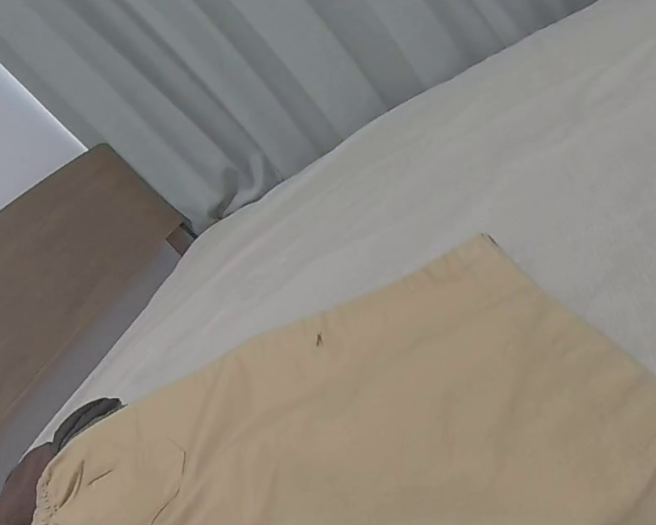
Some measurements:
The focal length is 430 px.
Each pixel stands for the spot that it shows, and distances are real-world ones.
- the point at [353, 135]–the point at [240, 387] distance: 92.9 centimetres.
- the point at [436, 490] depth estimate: 16.2 centimetres.
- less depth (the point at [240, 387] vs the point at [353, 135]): The point at [240, 387].
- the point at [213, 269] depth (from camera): 88.6 centimetres.
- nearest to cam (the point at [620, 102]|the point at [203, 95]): The point at [620, 102].
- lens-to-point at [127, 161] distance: 131.0 centimetres.
